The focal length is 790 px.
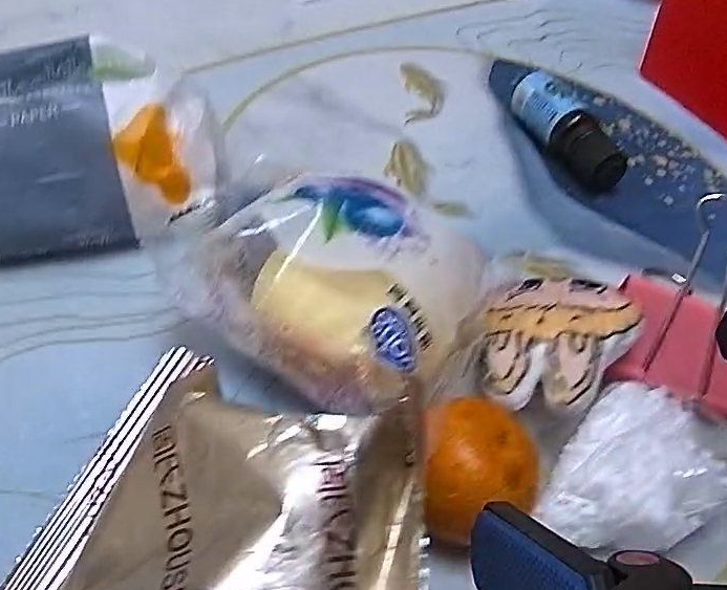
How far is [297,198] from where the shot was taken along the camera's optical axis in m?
0.209

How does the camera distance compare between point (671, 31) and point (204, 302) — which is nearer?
point (204, 302)

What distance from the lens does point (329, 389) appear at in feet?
0.640

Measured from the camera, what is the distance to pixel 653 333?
239 mm

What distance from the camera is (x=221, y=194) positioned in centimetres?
26.4

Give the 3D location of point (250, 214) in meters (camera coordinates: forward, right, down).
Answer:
(0.209, -0.030, -0.022)

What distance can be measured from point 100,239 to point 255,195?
2.48 inches

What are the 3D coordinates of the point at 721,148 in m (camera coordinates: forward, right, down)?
(0.373, 0.188, -0.075)

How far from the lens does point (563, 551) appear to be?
11.4 centimetres

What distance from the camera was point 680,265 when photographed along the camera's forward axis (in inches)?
11.63

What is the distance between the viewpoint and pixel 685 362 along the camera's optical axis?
9.36 inches

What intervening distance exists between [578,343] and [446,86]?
188mm

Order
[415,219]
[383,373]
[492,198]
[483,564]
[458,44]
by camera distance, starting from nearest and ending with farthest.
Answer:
[483,564] < [383,373] < [415,219] < [492,198] < [458,44]

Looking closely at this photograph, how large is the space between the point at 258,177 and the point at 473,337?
118 millimetres

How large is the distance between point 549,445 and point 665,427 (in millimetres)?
34

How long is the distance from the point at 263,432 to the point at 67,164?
12.2 centimetres

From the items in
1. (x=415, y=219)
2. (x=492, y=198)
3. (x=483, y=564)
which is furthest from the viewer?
(x=492, y=198)

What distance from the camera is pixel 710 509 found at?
19.3 cm

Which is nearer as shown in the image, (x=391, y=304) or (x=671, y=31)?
(x=391, y=304)

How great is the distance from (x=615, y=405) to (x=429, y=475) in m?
0.069

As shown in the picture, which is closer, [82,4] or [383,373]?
[383,373]

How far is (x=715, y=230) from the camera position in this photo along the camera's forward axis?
1.044 feet

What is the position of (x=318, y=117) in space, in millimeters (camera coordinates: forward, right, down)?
(324, -18, -74)
